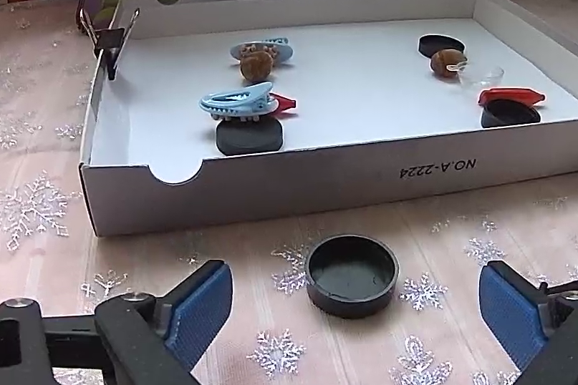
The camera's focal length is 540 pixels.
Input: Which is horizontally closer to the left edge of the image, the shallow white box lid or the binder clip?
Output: the binder clip
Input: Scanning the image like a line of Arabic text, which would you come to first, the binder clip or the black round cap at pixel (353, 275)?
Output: the black round cap
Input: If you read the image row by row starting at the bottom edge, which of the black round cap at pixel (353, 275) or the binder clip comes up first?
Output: the black round cap
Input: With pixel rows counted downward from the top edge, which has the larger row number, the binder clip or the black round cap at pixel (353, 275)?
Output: the black round cap
